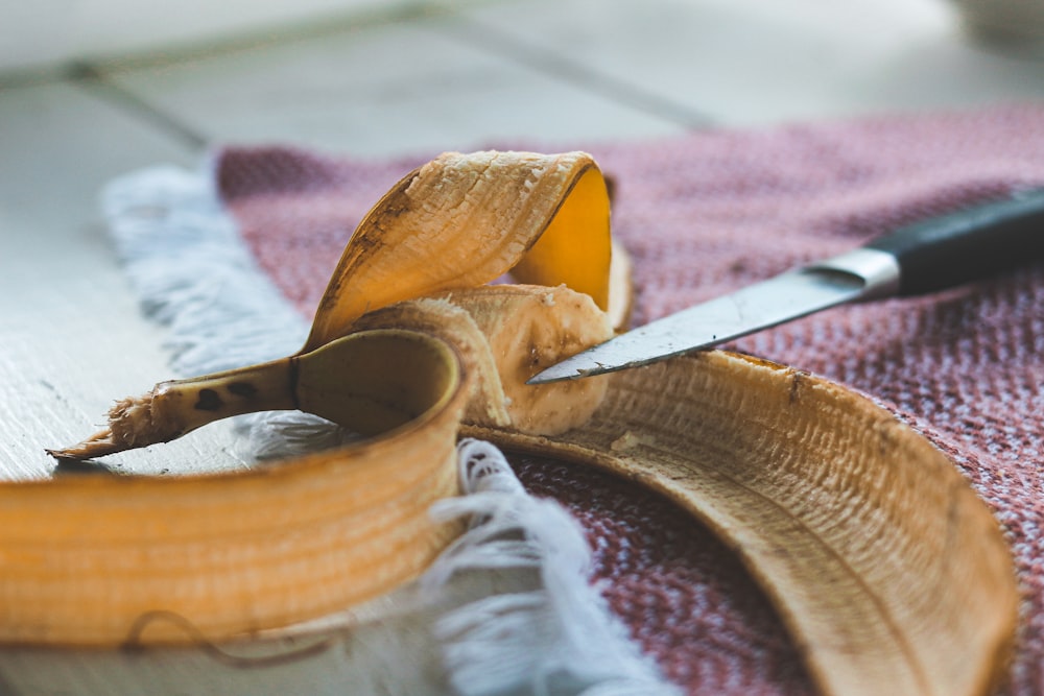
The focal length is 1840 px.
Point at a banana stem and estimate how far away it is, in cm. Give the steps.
Position in the image: (189, 408)
Edges: (47, 452), (295, 373)
Span in pixels = √((295 − 47)² + (452 − 373)²) = 260 px
Real span ≈ 4.5 cm
Distance = focal length × real span ÷ span in pixels = 1840 × 4.5 ÷ 260 = 31.8 cm
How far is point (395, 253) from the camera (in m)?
0.325
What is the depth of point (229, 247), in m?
0.446
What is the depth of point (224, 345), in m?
0.382
